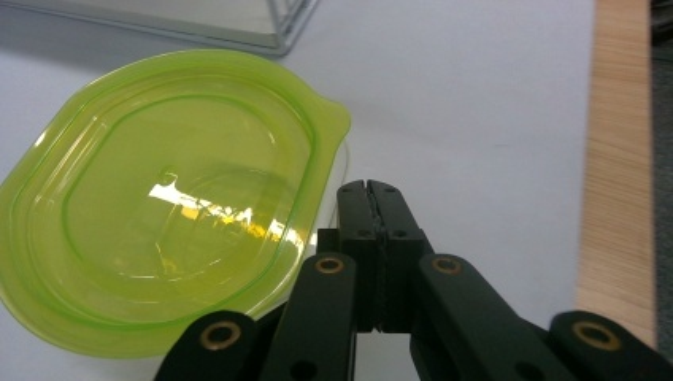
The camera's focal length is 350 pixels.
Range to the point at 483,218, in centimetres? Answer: around 15.7 cm
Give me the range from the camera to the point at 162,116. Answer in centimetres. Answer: around 18.5 cm
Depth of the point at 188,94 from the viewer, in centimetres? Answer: around 18.8 cm
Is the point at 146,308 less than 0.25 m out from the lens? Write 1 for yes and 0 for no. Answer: 1
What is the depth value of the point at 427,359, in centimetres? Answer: around 6.8 cm
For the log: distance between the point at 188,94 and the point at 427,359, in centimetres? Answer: around 17.8 cm
